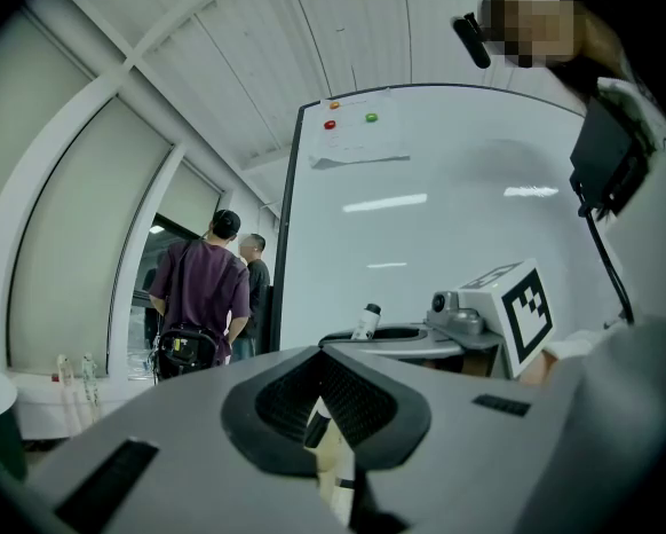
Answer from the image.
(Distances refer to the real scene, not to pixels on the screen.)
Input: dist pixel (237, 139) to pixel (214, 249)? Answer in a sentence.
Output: Measured in 3D, the distance from pixel (237, 139) to pixel (214, 249) is 161 cm.
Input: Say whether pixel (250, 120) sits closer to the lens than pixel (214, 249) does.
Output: no
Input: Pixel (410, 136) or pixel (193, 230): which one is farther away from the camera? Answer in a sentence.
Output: Between pixel (410, 136) and pixel (193, 230), the object deeper in the scene is pixel (193, 230).
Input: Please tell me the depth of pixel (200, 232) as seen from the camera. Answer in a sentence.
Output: From the lens, pixel (200, 232) is about 160 cm away.
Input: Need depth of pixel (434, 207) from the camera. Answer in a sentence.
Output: Pixel (434, 207) appears at a camera distance of 25 cm.
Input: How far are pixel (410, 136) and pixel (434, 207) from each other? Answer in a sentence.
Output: Going straight from pixel (410, 136) to pixel (434, 207) covers 18 cm.
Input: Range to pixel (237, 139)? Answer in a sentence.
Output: The z-distance from the camera to pixel (237, 139) is 149 cm.
